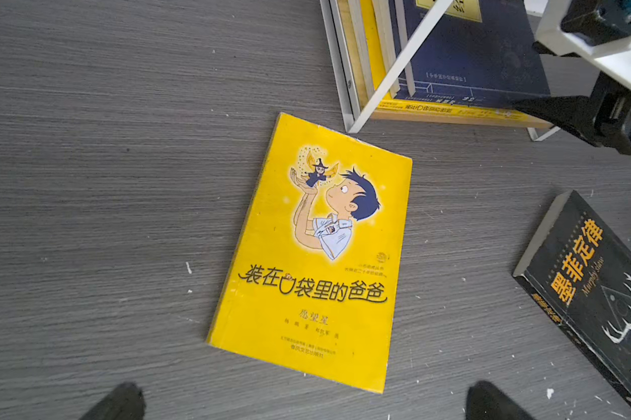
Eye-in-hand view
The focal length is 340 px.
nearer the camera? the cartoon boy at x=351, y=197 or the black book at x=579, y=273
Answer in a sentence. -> Pretty sure it's the cartoon boy.
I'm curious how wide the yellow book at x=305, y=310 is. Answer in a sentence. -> That'd be about 14.3 cm.
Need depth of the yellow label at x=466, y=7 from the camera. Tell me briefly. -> 37.2 cm, roughly.
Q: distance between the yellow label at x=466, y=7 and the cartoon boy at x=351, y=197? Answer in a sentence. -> It comes to 24.2 cm.
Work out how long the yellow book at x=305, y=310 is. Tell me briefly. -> Approximately 21.0 cm.
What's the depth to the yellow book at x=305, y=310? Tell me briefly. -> Close to 27.9 cm.
